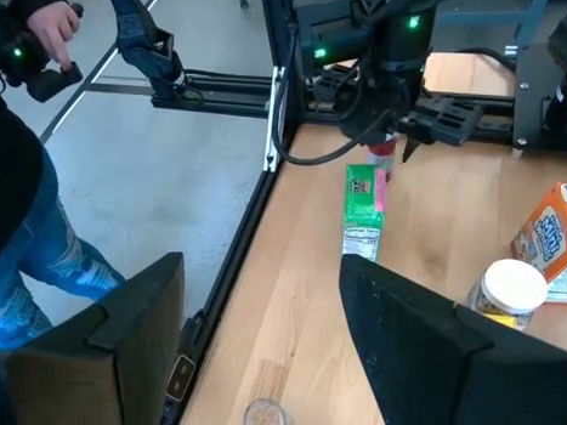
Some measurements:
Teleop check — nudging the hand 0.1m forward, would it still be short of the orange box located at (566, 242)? yes
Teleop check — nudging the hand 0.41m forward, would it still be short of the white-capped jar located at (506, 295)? no
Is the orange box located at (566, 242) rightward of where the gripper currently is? yes
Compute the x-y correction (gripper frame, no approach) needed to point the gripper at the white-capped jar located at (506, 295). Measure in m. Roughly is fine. right by 0.22m / down by 0.13m
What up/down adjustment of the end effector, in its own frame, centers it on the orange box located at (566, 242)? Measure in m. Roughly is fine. down by 0.10m
